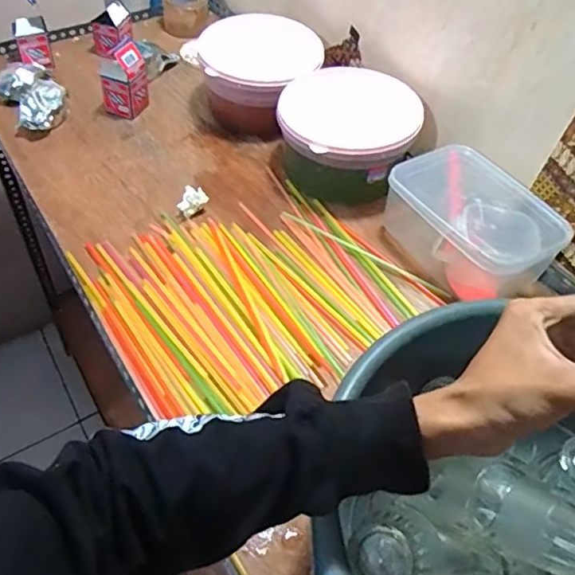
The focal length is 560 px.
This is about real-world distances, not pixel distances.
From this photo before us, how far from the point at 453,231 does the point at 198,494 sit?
43.5 centimetres

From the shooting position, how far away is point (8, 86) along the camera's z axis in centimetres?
87.1

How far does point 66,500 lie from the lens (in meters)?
0.31

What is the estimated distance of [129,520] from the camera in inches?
12.59

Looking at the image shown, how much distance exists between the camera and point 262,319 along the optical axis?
0.65 m

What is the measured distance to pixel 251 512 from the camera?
0.33 metres

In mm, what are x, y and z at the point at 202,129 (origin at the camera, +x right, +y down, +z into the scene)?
(-139, -258, 901)

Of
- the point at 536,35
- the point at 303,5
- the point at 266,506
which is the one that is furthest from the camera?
the point at 303,5

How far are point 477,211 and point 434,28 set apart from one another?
0.27 m

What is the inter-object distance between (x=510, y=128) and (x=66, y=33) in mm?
826

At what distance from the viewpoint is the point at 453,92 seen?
0.76 metres

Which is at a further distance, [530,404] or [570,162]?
[570,162]

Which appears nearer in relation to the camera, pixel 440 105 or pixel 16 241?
pixel 440 105

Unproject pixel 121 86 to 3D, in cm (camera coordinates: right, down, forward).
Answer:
(-25.9, -31.3, 84.7)

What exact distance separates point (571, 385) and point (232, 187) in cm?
59.4

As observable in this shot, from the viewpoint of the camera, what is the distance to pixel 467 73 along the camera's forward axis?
72.9cm

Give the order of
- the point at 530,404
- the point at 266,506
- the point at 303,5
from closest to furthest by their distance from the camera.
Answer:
the point at 530,404
the point at 266,506
the point at 303,5

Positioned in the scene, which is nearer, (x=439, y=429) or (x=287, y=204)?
(x=439, y=429)

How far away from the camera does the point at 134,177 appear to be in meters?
0.81

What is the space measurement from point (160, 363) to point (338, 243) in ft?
0.93

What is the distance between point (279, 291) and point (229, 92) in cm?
35.0

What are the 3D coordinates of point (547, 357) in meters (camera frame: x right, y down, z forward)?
(0.135, 0.036, 0.308)

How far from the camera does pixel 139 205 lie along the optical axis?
77.1 centimetres
